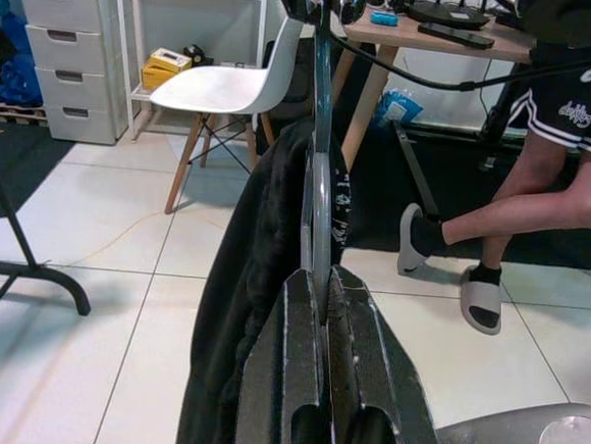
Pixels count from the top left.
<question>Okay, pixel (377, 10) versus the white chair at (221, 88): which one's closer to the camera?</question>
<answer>pixel (377, 10)</answer>
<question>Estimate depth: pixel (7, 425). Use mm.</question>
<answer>~834 millimetres</answer>
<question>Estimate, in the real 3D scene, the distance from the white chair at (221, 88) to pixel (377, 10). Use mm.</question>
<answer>~527 millimetres</answer>
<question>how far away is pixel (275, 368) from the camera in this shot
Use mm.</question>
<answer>~70 millimetres</answer>
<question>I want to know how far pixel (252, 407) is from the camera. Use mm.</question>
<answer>~67 millimetres</answer>
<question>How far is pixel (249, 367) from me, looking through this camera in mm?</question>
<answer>~74 millimetres</answer>
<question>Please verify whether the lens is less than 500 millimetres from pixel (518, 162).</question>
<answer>no</answer>
